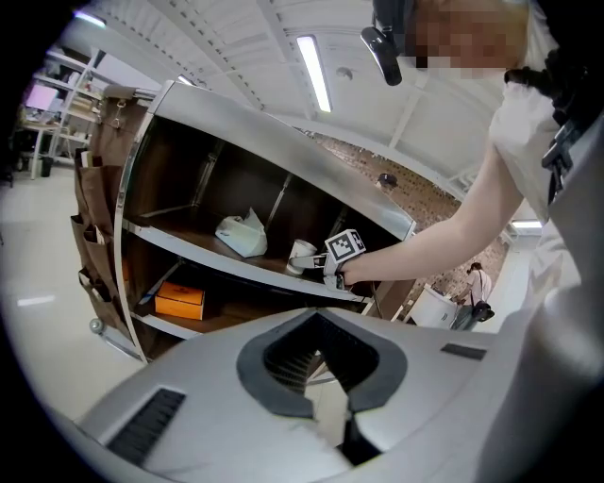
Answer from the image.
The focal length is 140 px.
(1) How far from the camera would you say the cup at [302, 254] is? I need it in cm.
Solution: approx. 40.4 cm
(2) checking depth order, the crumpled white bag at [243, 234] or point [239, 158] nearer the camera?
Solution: the crumpled white bag at [243, 234]
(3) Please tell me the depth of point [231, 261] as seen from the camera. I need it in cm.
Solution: approx. 30.0 cm
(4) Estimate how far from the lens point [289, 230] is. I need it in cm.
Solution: approx. 69.7 cm
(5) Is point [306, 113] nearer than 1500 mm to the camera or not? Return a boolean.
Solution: false
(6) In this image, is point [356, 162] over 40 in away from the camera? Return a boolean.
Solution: true
